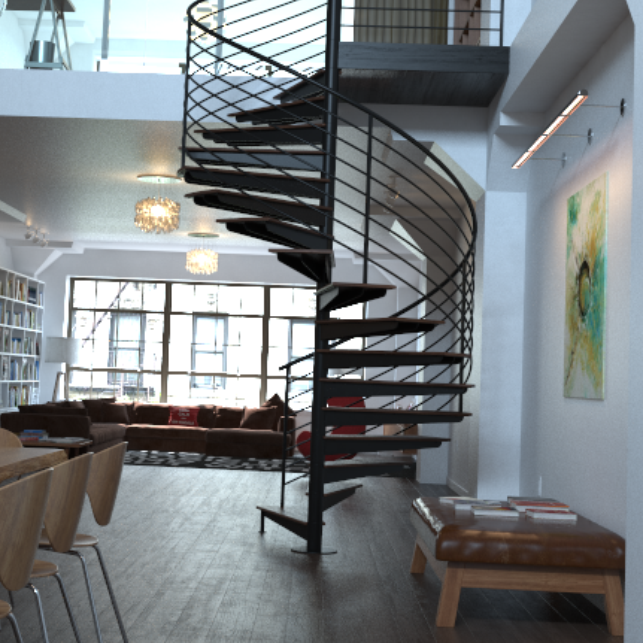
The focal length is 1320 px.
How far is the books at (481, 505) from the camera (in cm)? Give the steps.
Opposite edges: (454, 506), (498, 504)
Actual size ≈ 23.8 cm
Size in the image = √((498 − 454)² + (506 − 504)²) = 44 px
Distance from the camera = focal length × actual size ÷ size in the image = 1320 × 23.8 ÷ 44 = 714.0 cm
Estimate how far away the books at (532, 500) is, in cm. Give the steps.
Opposite edges: (506, 500), (564, 503)
Actual size ≈ 32.8 cm
Size in the image = √((564 − 506)² + (503 − 500)²) = 58 px
Distance from the camera = focal length × actual size ÷ size in the image = 1320 × 32.8 ÷ 58 = 746.5 cm
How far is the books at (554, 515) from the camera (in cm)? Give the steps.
Opposite edges: (526, 514), (577, 516)
Actual size ≈ 26.3 cm
Size in the image = √((577 − 526)² + (516 − 514)²) = 51 px
Distance from the camera = focal length × actual size ÷ size in the image = 1320 × 26.3 ÷ 51 = 680.7 cm
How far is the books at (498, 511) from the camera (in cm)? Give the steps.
Opposite edges: (472, 511), (519, 513)
Actual size ≈ 24.1 cm
Size in the image = √((519 − 472)² + (513 − 511)²) = 47 px
Distance from the camera = focal length × actual size ÷ size in the image = 1320 × 24.1 ÷ 47 = 676.9 cm
